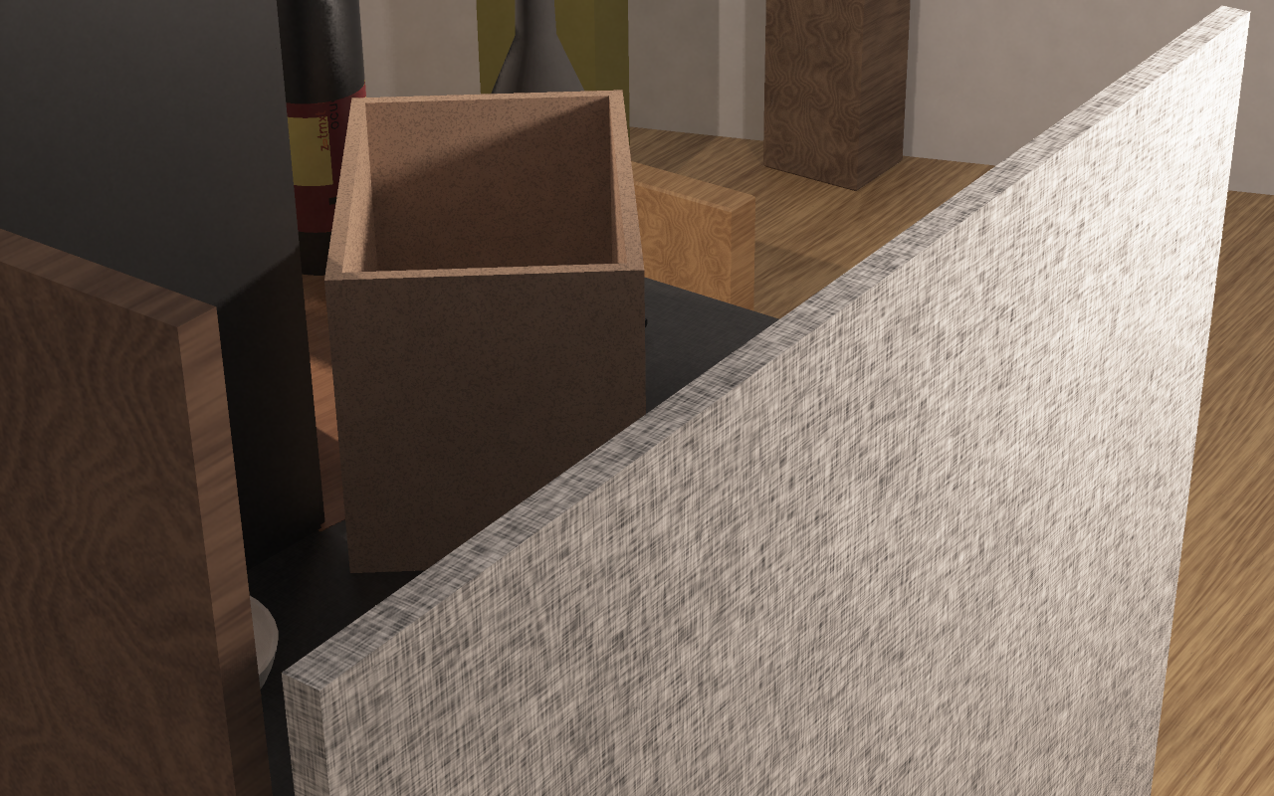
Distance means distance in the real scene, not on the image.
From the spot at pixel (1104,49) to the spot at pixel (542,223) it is 2.31m.
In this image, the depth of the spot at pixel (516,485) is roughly 1.51m.
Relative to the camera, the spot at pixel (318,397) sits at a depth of 1.74m.
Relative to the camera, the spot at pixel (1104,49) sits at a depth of 3.83m.
